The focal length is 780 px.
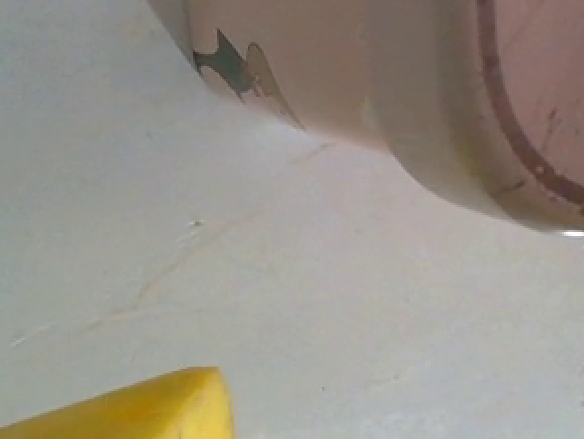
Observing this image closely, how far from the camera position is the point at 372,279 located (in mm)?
154

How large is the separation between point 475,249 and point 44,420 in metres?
0.10

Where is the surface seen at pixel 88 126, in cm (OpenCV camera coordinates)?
(-3.2, -1.5, 13.0)

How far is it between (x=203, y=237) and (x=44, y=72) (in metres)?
0.04

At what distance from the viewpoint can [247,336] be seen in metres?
0.15

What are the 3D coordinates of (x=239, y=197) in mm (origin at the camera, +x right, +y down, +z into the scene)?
(-9, -4, 141)

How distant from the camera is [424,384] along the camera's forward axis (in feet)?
0.54

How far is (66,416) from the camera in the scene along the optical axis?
0.284 feet

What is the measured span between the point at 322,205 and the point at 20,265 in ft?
0.17

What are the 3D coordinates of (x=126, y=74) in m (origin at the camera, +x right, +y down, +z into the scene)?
(-0.026, -0.024, 0.130)

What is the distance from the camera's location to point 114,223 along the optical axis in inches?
5.31

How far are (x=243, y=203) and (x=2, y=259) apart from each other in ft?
0.12

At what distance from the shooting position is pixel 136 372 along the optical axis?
142 mm

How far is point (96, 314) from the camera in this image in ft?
0.45

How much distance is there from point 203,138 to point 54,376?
0.04 m

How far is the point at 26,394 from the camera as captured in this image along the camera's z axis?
0.14 meters

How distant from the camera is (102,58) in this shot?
128 mm

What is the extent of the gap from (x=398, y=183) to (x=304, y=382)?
41 millimetres
